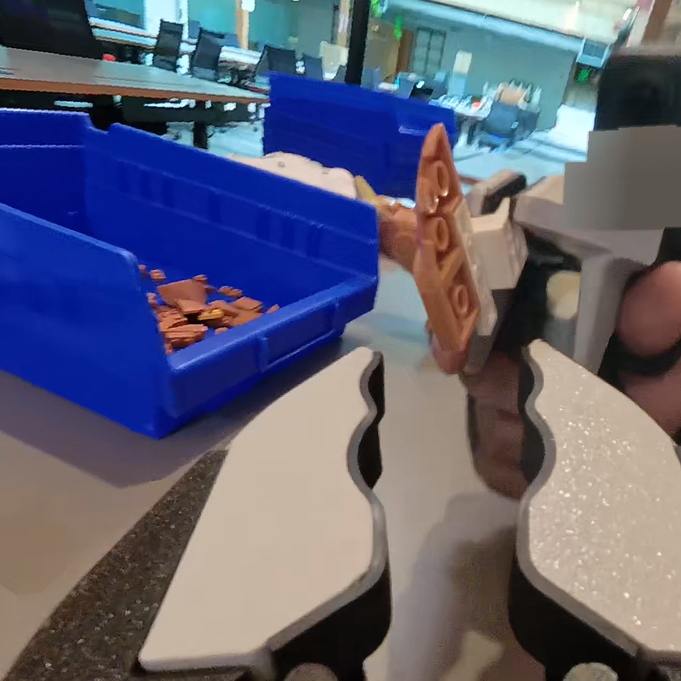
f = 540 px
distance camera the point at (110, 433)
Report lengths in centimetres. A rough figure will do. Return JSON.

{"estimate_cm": 30}

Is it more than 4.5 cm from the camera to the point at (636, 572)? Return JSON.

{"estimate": true}

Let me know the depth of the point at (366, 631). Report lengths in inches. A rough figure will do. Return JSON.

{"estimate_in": 3}

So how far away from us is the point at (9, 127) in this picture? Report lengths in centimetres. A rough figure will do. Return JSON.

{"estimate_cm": 48}

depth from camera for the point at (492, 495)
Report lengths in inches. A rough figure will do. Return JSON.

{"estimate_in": 11}

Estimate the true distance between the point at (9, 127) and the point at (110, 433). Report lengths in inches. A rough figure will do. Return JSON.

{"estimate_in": 12}

